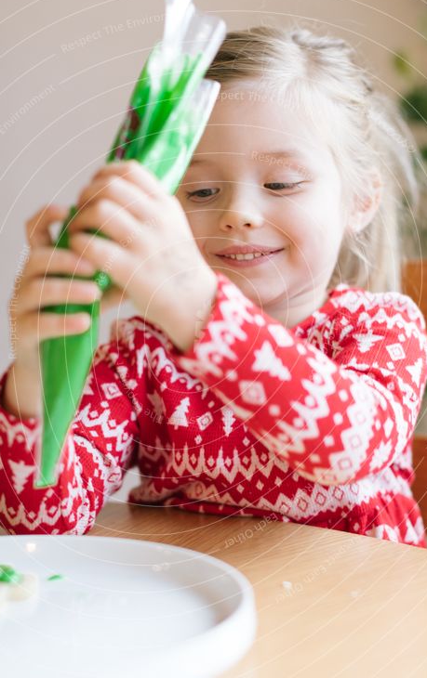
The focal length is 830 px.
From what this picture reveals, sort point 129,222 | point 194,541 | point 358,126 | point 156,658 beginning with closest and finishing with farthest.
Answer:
1. point 156,658
2. point 129,222
3. point 194,541
4. point 358,126

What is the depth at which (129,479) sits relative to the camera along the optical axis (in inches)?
38.0

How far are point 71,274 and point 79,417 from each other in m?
0.24

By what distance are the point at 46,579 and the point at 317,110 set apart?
1.31ft

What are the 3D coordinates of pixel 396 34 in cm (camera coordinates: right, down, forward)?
(25, -42, 114)

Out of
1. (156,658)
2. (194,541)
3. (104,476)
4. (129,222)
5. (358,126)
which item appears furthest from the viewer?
(358,126)

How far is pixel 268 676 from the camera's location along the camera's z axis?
0.30 metres

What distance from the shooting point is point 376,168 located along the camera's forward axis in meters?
0.71

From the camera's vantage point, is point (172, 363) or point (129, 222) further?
point (172, 363)

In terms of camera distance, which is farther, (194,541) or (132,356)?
(132,356)

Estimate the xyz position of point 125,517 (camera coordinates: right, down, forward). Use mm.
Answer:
(-58, 117, 538)

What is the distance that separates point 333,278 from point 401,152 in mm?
154

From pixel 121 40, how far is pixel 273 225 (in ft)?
0.71

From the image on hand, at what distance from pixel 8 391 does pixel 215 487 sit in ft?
0.66

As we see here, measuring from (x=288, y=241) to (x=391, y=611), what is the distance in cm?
31

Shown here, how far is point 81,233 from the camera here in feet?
1.17

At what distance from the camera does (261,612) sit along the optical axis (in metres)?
0.36

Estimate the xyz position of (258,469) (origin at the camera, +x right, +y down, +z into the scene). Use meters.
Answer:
(0.03, 0.09, 0.59)

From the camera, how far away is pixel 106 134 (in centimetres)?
65

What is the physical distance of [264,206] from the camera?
583 millimetres

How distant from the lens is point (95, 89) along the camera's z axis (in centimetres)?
67

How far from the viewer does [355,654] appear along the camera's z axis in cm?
32

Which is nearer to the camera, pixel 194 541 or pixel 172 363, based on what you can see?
pixel 194 541
